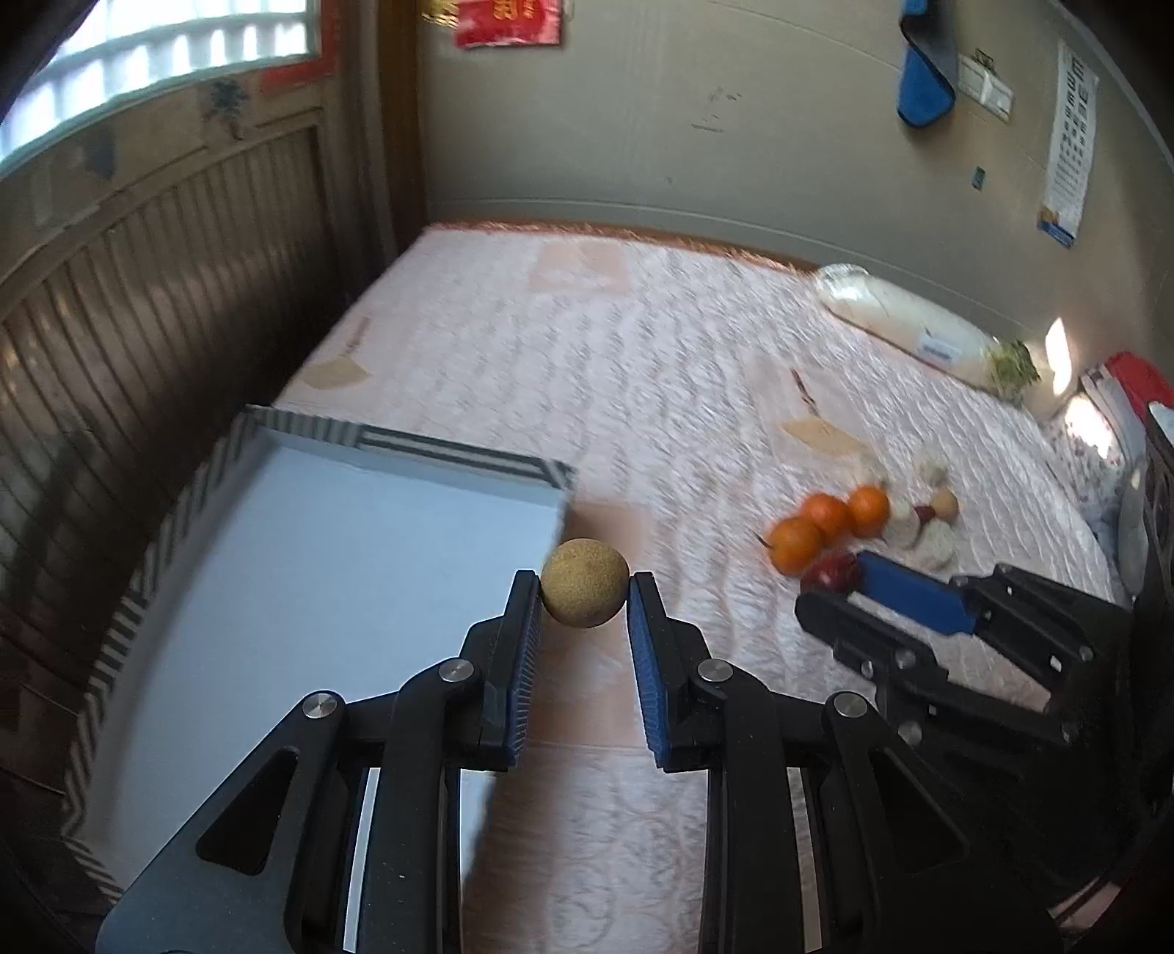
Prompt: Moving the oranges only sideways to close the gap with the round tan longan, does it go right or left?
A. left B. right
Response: A.

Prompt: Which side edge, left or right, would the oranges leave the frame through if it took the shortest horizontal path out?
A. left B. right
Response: B.

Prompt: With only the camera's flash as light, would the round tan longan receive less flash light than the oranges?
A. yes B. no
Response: B.

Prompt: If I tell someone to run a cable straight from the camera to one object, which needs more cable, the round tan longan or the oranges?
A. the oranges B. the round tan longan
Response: A.

